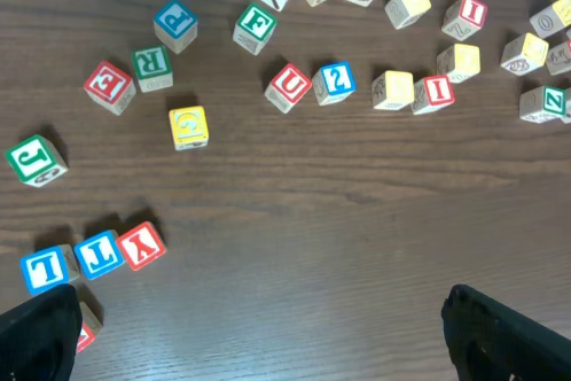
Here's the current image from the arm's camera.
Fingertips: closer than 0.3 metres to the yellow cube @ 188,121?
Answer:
Yes
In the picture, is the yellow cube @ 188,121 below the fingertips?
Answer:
No
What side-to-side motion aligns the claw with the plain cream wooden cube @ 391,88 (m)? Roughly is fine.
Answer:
Right by 0.13 metres
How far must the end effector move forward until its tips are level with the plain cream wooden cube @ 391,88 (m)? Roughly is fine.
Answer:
About 0.30 metres
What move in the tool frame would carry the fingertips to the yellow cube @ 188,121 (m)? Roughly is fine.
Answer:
Left by 0.06 metres; down by 0.03 metres; forward by 0.24 metres
